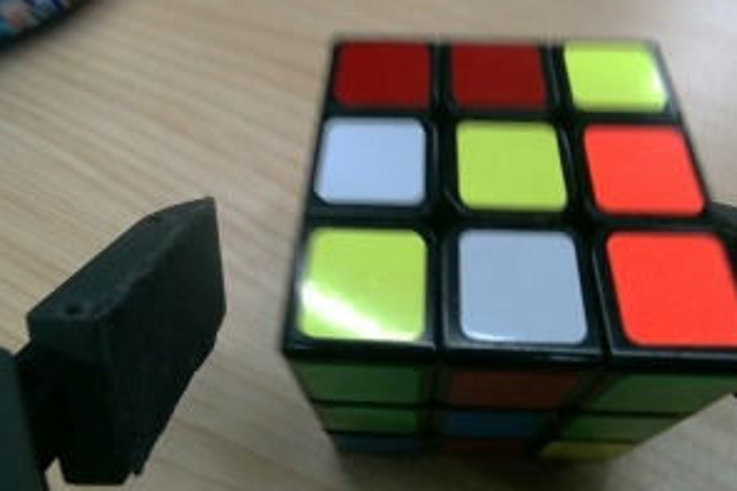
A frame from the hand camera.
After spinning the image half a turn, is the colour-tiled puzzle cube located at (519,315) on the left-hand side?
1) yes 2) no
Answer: 1
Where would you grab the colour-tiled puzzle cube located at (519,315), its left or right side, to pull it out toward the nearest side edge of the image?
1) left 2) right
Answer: 2
